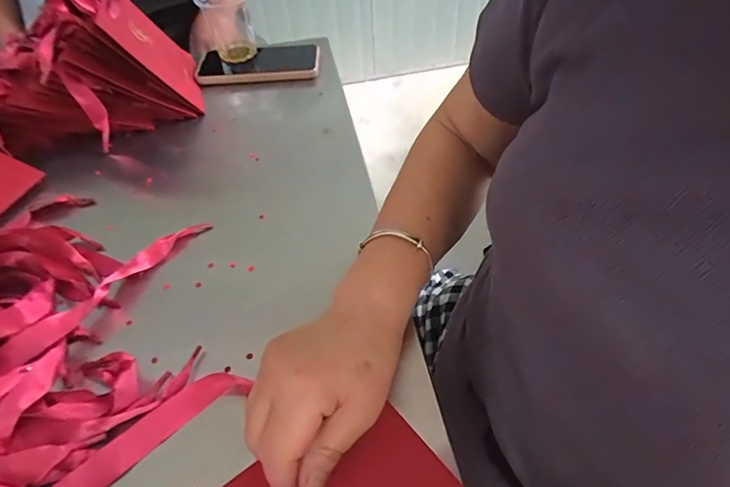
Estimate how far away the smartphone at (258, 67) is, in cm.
58.5
